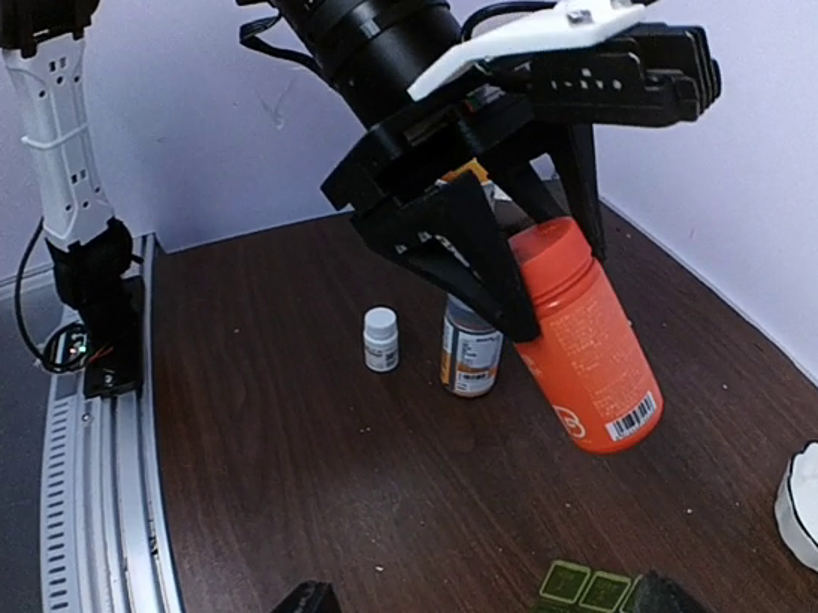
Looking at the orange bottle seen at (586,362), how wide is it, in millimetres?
Approximately 49 mm
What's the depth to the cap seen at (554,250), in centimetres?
Approximately 20 cm
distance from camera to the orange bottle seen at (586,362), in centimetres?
Approximately 22 cm
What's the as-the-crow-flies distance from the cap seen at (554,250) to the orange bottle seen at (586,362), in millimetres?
Approximately 51 mm
